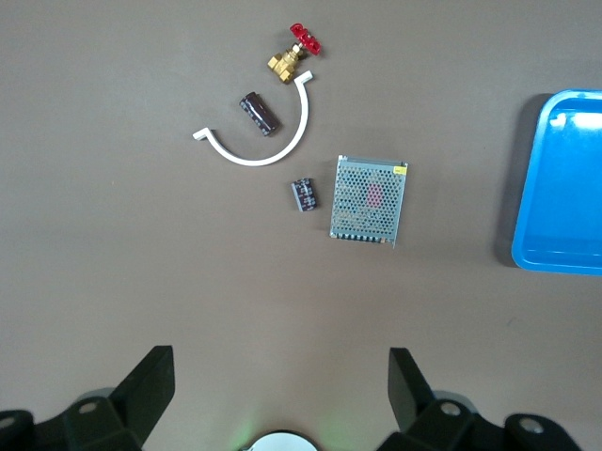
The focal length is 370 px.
1. I'd like the distance from the camera to the spot at (x=497, y=24).
about 505 mm
2. What's the depth to the spot at (x=91, y=61)?
about 552 mm
3. the camera and the spot at (x=359, y=290) more than 330 mm apart? Reply YES or NO.
YES
4. Find the distance between the spot at (x=172, y=179) and the spot at (x=262, y=116).
about 185 mm
